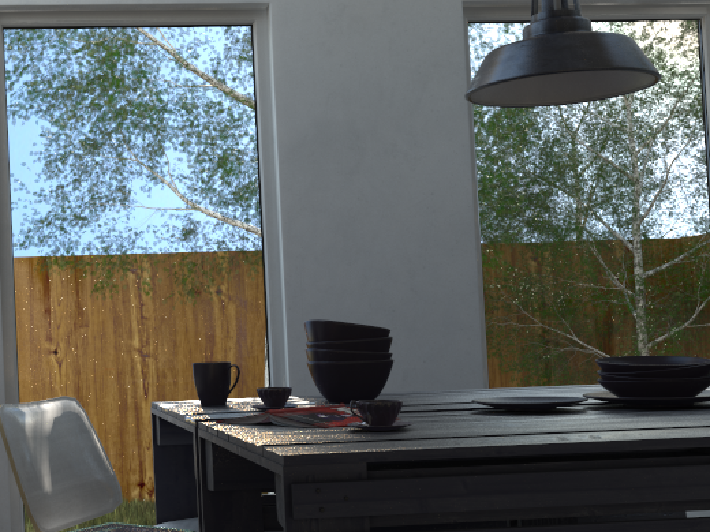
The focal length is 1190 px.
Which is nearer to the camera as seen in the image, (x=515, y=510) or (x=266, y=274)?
(x=515, y=510)

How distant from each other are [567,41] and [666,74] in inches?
80.6

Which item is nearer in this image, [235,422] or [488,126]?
[235,422]

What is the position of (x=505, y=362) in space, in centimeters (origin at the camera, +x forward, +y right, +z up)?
(447, 52, -35)

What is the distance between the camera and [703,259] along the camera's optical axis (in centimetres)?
472

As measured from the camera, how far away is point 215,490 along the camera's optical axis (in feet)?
7.94

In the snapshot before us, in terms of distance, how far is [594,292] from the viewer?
4.59 m

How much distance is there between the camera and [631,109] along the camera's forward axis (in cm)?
467

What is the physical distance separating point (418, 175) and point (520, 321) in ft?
2.13

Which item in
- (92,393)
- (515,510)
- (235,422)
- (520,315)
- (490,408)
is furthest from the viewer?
(520,315)

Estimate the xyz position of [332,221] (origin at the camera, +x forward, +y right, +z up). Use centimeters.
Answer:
(425, -8, 15)

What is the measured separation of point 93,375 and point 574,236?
182cm

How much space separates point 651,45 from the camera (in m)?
4.71

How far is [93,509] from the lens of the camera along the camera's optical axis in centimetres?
311

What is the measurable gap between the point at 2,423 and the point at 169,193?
1.51 meters

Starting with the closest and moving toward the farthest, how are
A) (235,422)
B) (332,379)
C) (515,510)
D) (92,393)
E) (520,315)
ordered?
(515,510), (235,422), (332,379), (92,393), (520,315)

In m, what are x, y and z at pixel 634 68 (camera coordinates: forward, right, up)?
(2.79, 0.59, 0.43)

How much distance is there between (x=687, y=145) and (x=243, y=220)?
65.8 inches

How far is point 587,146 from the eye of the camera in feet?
15.2

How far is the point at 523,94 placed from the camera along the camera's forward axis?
315 cm

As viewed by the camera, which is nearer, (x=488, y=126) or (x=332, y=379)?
(x=332, y=379)

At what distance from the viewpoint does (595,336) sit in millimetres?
4576

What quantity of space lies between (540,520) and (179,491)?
105 centimetres
